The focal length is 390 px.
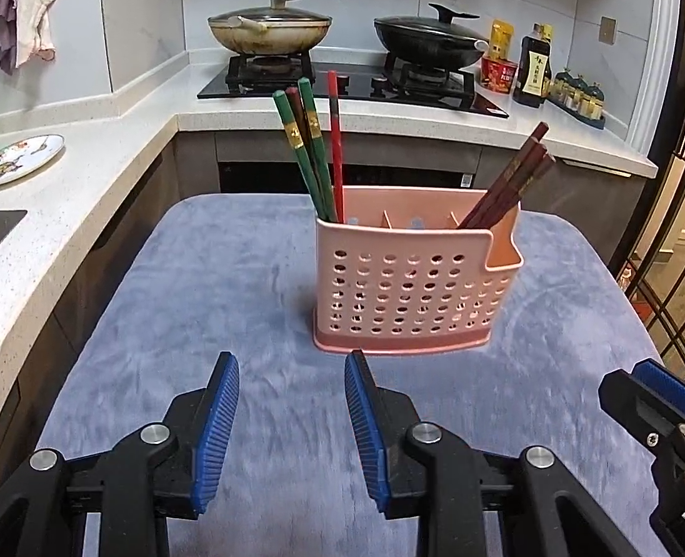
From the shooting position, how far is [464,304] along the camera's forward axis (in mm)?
342

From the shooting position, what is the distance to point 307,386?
13.24 inches

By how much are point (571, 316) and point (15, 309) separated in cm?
62.1

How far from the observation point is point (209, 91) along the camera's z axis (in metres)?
0.785

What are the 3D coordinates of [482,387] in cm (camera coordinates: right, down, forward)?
(13.7, 10.5, 34.5)

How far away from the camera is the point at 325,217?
0.279 m

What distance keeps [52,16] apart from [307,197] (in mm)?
684

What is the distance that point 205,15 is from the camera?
3.292 feet

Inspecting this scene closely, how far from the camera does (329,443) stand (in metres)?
0.296

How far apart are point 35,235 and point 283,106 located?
0.362 meters

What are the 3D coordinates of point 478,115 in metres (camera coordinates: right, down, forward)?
(0.341, -0.386, 0.834)

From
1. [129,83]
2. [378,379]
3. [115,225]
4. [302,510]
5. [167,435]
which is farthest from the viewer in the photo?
[129,83]

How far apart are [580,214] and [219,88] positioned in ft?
3.389

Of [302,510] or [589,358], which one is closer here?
[302,510]

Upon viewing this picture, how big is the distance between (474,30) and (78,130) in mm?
1282

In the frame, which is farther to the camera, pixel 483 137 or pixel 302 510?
pixel 483 137

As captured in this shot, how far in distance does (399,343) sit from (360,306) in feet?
0.207

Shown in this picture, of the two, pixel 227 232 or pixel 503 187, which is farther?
pixel 227 232

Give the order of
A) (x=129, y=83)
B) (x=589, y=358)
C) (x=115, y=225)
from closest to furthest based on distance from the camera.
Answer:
1. (x=589, y=358)
2. (x=115, y=225)
3. (x=129, y=83)

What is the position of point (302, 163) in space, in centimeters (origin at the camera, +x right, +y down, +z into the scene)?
(-2.5, -7.5, 24.4)

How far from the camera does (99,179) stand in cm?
46.2

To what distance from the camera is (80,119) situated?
64.8 centimetres

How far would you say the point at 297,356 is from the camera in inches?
14.19
